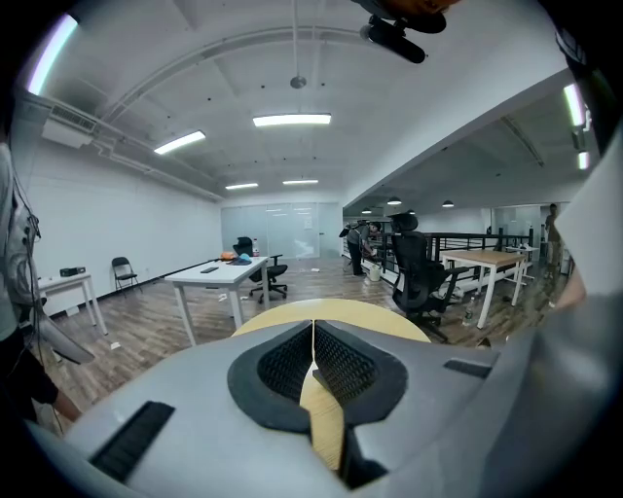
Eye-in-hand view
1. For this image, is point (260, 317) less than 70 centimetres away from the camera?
yes
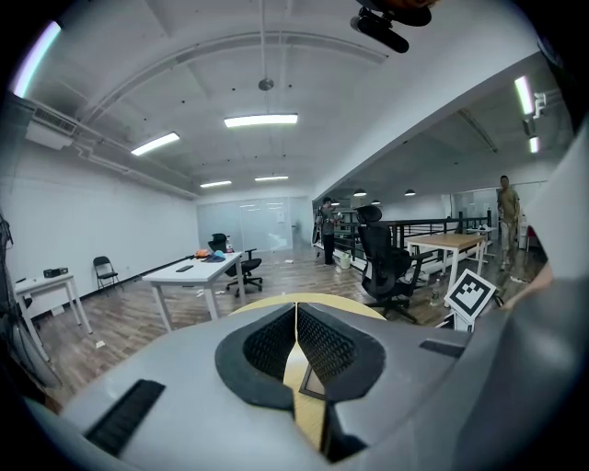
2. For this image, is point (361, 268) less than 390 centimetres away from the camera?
yes
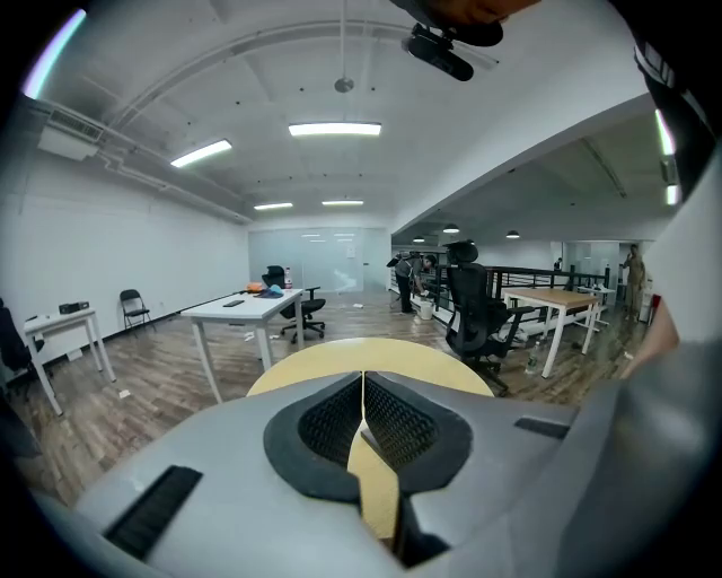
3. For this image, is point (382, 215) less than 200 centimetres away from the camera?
no
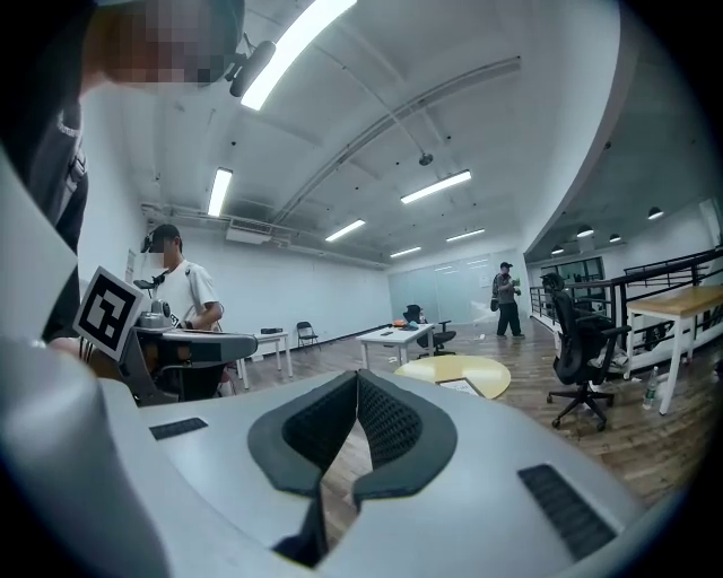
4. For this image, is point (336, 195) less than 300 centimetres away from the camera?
no
